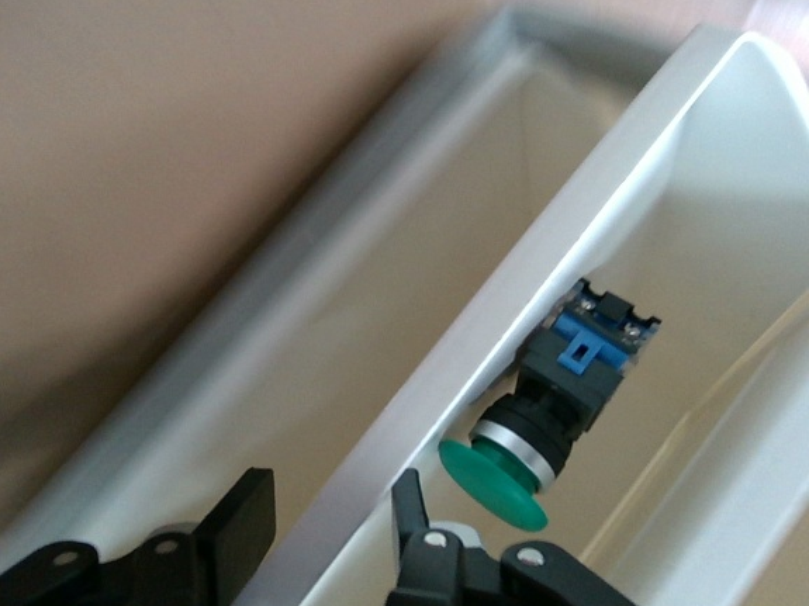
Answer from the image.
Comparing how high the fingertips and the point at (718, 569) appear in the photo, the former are higher.
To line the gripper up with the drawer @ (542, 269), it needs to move 2.2in right.
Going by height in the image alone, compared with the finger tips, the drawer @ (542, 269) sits higher.
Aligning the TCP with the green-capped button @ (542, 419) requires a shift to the right.
